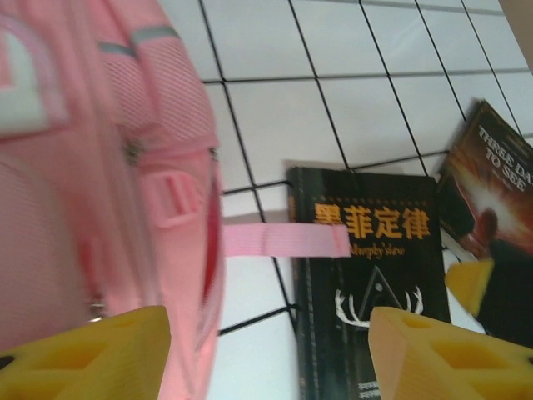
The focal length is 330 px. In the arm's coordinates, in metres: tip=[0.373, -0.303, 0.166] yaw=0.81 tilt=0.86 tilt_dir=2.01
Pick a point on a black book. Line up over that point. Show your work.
Black book: pixel (395, 268)
Spot straight below the gripper: (197, 317)
Gap right in the image ≈ 0.176 m
Gap up in the image ≈ 0.039 m
Image right, in the arm's axes = (cos(yaw), sin(yaw)) = (cos(0.81), sin(0.81)) = (0.689, 0.724)
Image up, in the arm's axes = (-sin(yaw), cos(yaw)) = (-0.724, 0.689)
Move = gap right * image right + gap up * image up = 0.176 * (0.689, 0.724) + 0.039 * (-0.724, 0.689) = (0.093, 0.154) m
Goal = tip + move = (0.373, -0.303) + (0.093, 0.154) = (0.466, -0.149) m
Distance to move = sqrt(0.093^2 + 0.154^2) = 0.180 m
Lined up to begin with (within 0.02 m)? 0.180 >= 0.02, so no
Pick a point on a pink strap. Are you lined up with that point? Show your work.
Pink strap: pixel (293, 239)
Spot straight below the gripper: (197, 317)
Gap right in the image ≈ 0.078 m
Gap up in the image ≈ 0.057 m
Image right, in the arm's axes = (cos(yaw), sin(yaw)) = (cos(0.81), sin(0.81)) = (0.689, 0.724)
Image up, in the arm's axes = (-sin(yaw), cos(yaw)) = (-0.724, 0.689)
Move = gap right * image right + gap up * image up = 0.078 * (0.689, 0.724) + 0.057 * (-0.724, 0.689) = (0.012, 0.096) m
Goal = tip + move = (0.373, -0.303) + (0.012, 0.096) = (0.385, -0.207) m
Distance to move = sqrt(0.012^2 + 0.096^2) = 0.097 m
Lined up (within 0.02 m)? 0.097 >= 0.02, so no
